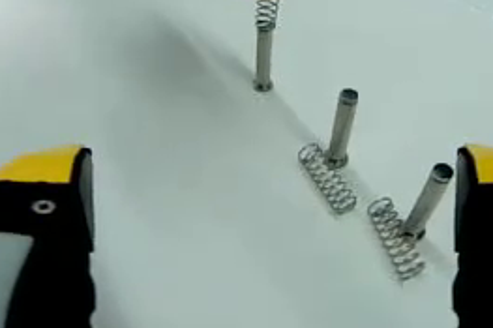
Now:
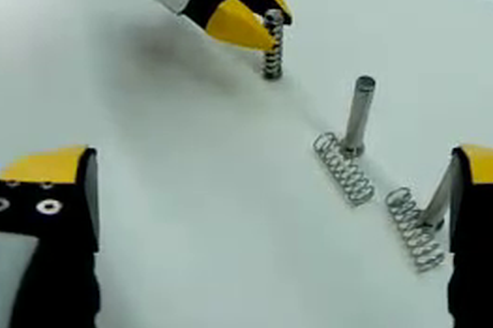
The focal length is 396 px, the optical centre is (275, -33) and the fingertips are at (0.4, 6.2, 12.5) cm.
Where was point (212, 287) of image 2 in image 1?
[200, 291]
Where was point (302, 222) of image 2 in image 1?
[287, 229]
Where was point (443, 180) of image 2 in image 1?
[424, 191]
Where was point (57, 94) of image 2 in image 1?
[51, 97]
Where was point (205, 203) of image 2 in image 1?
[193, 209]
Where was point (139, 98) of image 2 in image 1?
[132, 103]
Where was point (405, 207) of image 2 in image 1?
[387, 216]
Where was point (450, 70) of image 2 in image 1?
[435, 82]
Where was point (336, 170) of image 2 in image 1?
[320, 180]
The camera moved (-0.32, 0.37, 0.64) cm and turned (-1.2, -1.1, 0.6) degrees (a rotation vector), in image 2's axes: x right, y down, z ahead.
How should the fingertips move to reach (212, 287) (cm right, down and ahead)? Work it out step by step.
Match in image 1: (200, 291)
Lens distortion: too large to triangulate
Depth: about 14.0 cm
Right of the camera: about -3.0 cm
Down from the camera: about 15.2 cm
From the fingertips = (right, down, depth) - fingertips = (-3.0, 15.2, 14.0) - (0.4, 6.2, 12.5) = (-3.4, 9.0, 1.5) cm
Would the fingertips close on that exact spot? no
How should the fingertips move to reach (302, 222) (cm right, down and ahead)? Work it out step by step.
Match in image 1: (287, 229)
Lens distortion: too large to triangulate
Depth: about 18.1 cm
Right of the camera: about 1.5 cm
Down from the camera: about 13.7 cm
From the fingertips = (right, down, depth) - fingertips = (1.5, 13.7, 18.1) - (0.4, 6.2, 12.5) = (1.1, 7.5, 5.6) cm
Would the fingertips close on that exact spot? no
